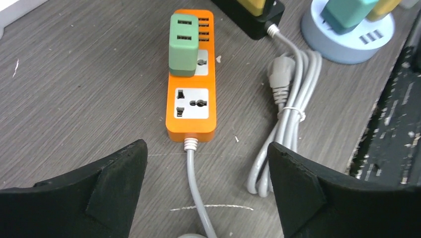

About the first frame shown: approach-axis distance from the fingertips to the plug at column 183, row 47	0.082 m
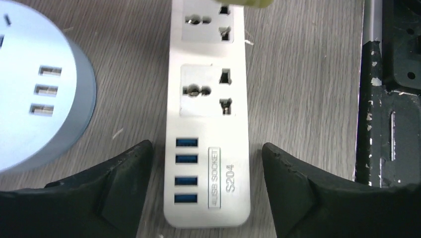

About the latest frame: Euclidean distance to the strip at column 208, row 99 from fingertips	0.036 m
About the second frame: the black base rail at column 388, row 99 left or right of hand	right
